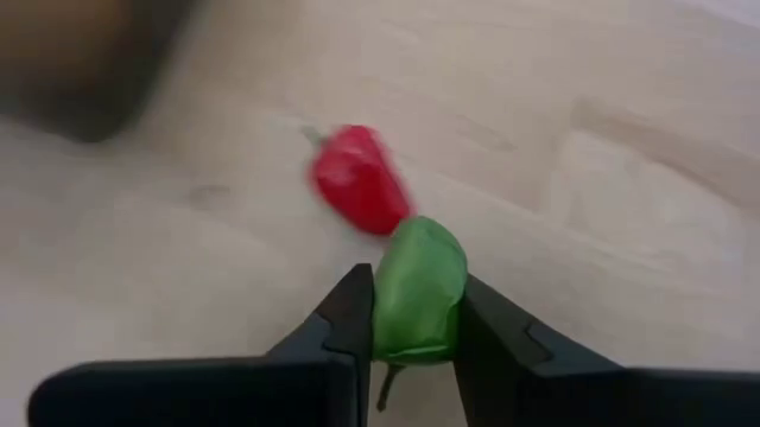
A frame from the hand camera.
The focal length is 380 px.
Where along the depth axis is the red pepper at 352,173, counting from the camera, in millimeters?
120 mm
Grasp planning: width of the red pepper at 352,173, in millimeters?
23 mm
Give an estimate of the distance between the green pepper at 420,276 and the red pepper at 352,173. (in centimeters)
4.5 cm
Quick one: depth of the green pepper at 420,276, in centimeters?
9.0 cm
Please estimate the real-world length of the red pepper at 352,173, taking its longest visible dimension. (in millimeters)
36 mm
